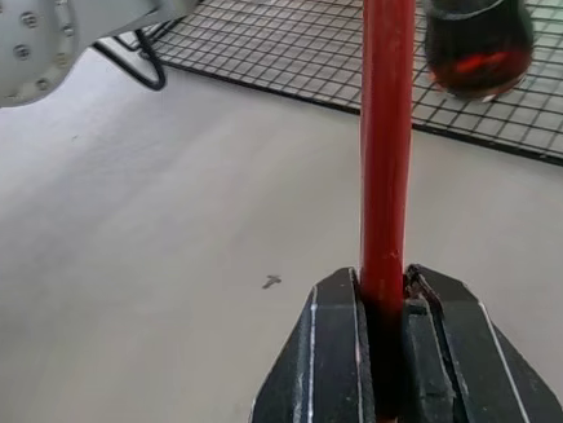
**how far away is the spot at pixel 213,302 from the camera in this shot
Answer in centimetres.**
Approx. 23.9 cm

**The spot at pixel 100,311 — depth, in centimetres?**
Approx. 26.1 cm

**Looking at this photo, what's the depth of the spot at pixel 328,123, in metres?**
Approx. 0.291 m

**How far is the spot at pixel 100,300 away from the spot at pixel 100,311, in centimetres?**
Approx. 0.7 cm

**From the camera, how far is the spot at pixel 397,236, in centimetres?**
Approx. 7.8 cm

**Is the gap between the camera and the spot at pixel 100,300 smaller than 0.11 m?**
Nope

